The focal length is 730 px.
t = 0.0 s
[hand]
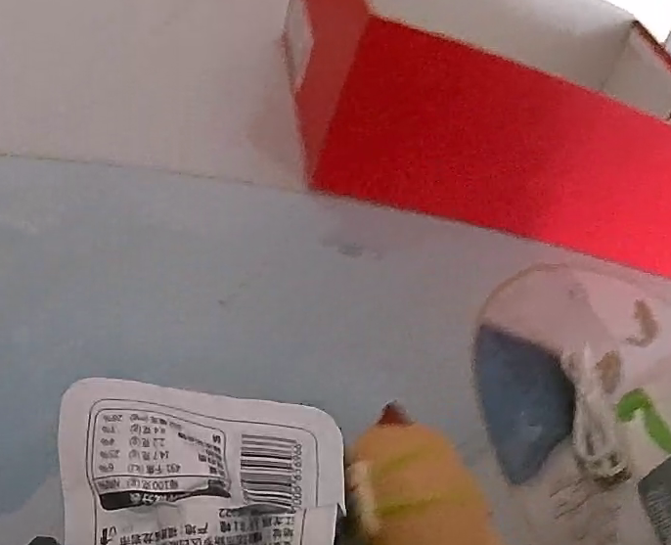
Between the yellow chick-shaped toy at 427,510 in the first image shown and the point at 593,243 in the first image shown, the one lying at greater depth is the point at 593,243 in the first image shown.
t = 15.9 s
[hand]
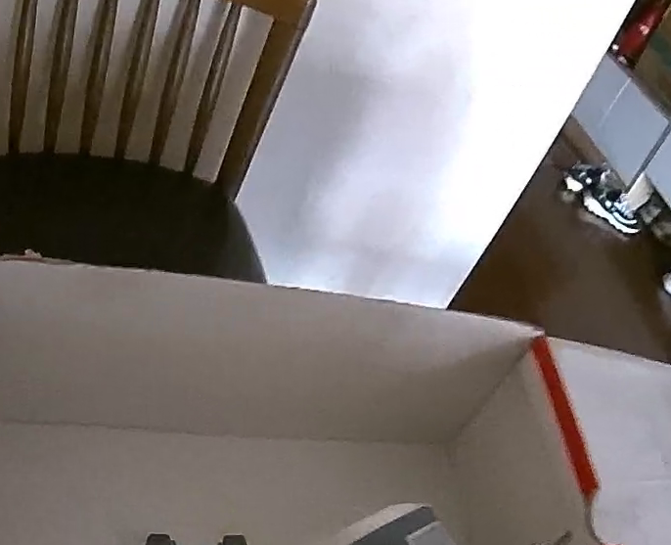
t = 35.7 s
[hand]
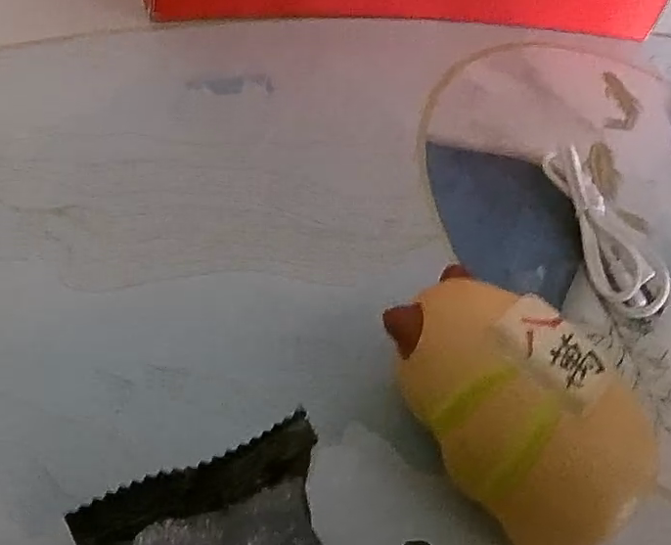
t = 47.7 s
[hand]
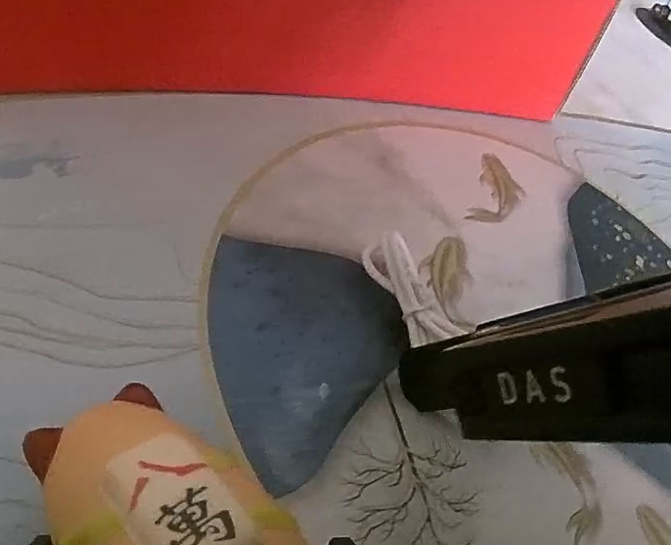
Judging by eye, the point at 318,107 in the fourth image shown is 30cm from the camera.
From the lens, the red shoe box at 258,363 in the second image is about 33cm away.
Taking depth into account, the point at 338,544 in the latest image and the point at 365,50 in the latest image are 21cm apart.
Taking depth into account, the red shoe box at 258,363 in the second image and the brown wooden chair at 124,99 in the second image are 66cm apart.
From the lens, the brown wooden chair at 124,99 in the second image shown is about 89cm away.
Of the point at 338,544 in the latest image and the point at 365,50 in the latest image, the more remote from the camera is the point at 365,50 in the latest image.
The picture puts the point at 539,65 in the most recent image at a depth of 32cm.
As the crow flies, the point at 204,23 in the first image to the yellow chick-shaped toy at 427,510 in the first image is 42cm.
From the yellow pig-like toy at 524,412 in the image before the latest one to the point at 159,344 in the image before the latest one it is 9cm.
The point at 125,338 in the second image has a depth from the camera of 30cm.
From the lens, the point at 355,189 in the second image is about 118cm away.
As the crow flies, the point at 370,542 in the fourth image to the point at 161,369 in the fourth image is 7cm.
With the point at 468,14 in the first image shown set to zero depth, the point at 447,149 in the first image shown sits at -12cm.
